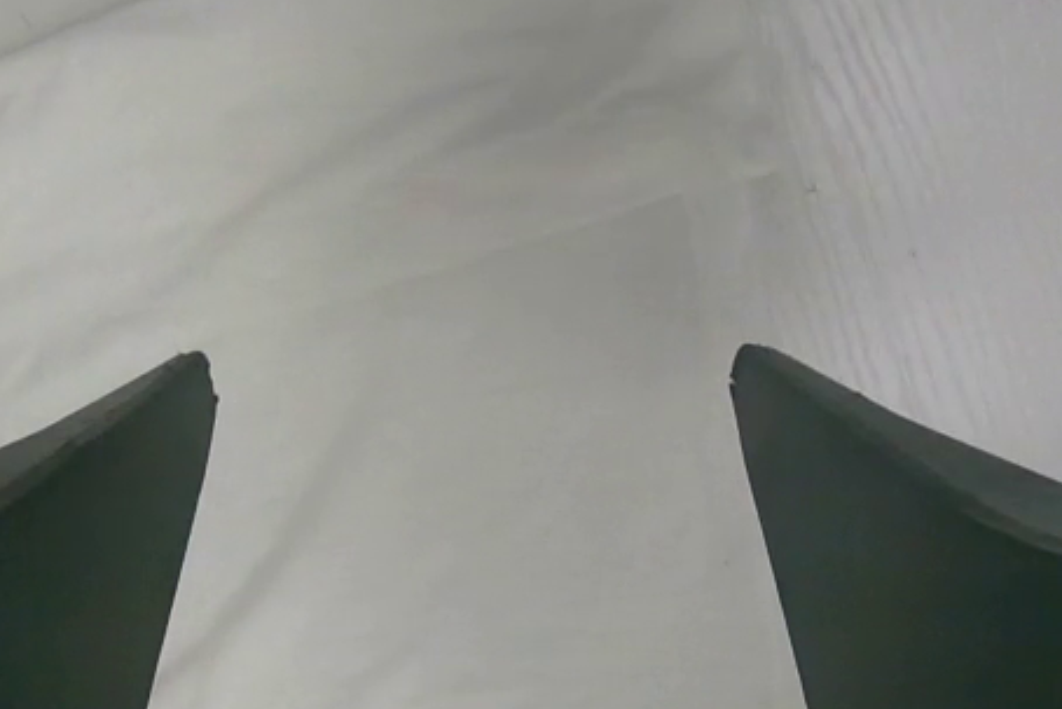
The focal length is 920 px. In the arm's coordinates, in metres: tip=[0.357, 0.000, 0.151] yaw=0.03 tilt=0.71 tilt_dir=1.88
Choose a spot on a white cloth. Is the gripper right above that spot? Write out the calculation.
White cloth: at (412, 164)
Going straight down, the gripper lands at: (580, 232)
Offset right in the image ≈ -0.053 m
Offset up in the image ≈ 0.020 m
Image right, in the arm's axes = (cos(yaw), sin(yaw)) = (cos(0.03), sin(0.03)) = (1.000, 0.030)
Image up, in the arm's axes = (-sin(yaw), cos(yaw)) = (-0.030, 1.000)
Move = offset right × image right + offset up × image up = -0.053 × (1.000, 0.030) + 0.020 × (-0.030, 1.000) = (-0.054, 0.018) m
Target = tip + move = (0.357, 0.000) + (-0.054, 0.018) = (0.303, 0.018) m
Distance to move = √((-0.054)² + 0.018²) = 0.057 m
Lined up (within 0.02 m)? 0.057 ≥ 0.02, so no
